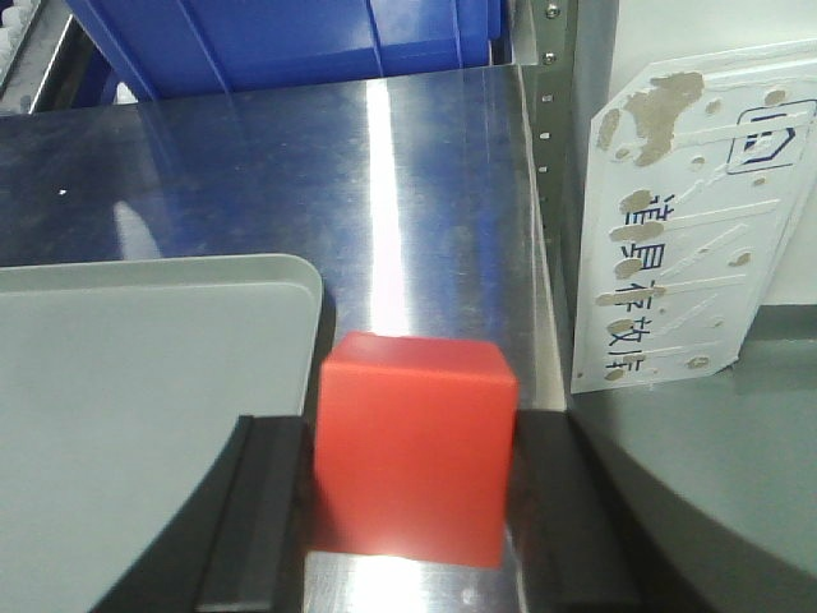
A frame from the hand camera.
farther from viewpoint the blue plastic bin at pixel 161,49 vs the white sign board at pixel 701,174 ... white sign board
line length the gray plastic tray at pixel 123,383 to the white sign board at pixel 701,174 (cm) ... 73.7
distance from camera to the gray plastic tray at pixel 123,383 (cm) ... 35.3
